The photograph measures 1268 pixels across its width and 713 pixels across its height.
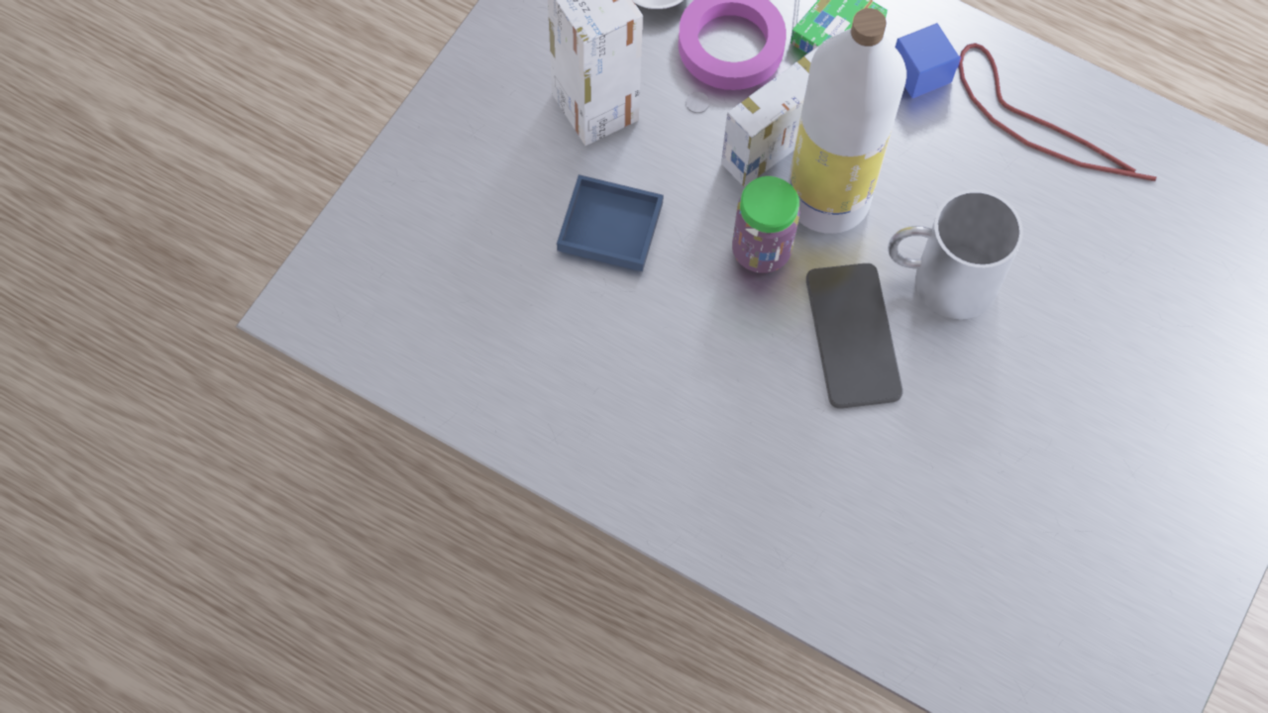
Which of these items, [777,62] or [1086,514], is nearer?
[1086,514]

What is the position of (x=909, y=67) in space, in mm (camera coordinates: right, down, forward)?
(289, -303, 1868)

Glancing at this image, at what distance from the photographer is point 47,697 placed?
2.238 meters

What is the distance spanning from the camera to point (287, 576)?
2.307 metres

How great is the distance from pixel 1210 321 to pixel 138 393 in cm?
139.6

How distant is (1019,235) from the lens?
5.580 ft

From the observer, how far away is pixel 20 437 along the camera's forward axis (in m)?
2.380

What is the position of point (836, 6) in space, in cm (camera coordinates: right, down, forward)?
(21.7, -37.6, 191.1)

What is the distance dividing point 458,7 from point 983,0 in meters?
0.792

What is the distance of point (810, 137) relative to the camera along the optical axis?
1691 millimetres

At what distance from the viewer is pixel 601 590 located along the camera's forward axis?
2.307 m

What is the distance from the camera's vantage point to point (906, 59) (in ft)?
6.125

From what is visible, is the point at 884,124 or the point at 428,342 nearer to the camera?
the point at 884,124

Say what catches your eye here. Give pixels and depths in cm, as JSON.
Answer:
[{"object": "phone", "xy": [854, 336], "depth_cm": 177.1}]

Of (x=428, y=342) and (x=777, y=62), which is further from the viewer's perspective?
(x=777, y=62)

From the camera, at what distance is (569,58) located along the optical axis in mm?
1764

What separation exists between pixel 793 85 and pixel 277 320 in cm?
56.6

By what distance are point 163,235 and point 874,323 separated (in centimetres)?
116.8
